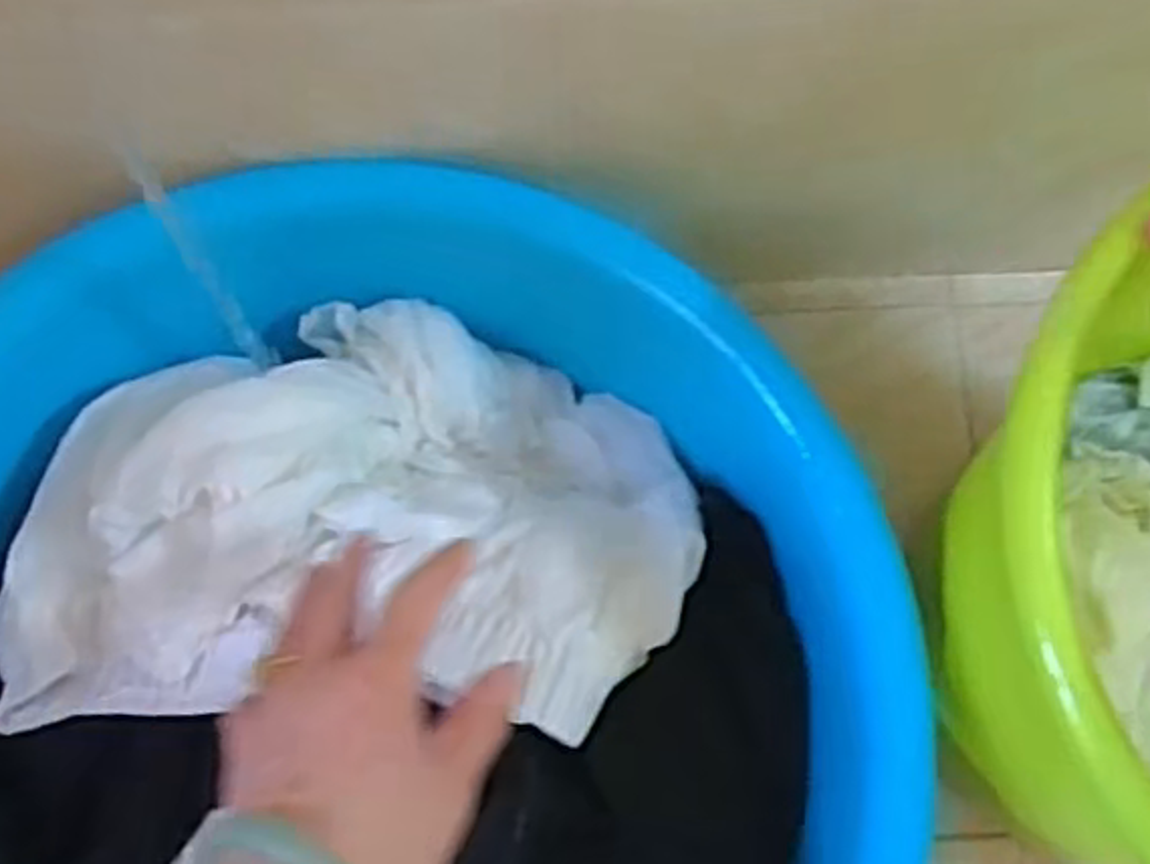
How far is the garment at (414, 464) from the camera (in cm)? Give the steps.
Edges: (20, 522), (706, 535)
Physical size ≈ 32.1 cm
Size in pixels = √((706 - 20)² + (535 - 522)²) = 686 px
Focal length ≈ 1240 px
Depth = focal length · physical size / size in pixels = 1240 · 32.1 / 686 = 58.0 cm
